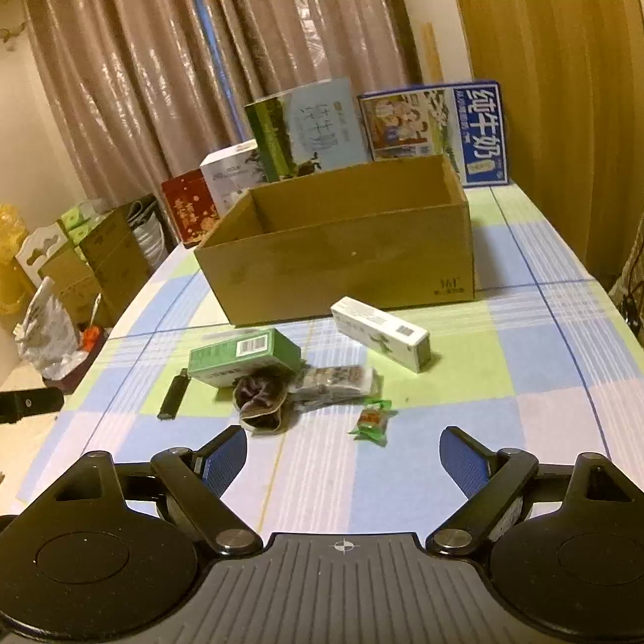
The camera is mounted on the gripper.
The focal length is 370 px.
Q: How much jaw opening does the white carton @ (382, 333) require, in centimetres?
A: 4.4
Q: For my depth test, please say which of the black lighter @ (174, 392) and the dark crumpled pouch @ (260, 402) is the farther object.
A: black lighter
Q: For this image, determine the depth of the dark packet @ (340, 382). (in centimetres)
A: 35.3
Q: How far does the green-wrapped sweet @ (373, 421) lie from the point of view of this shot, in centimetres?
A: 32.0
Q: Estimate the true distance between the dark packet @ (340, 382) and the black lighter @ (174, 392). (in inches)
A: 8.7
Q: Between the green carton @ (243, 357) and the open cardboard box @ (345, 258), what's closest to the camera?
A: green carton
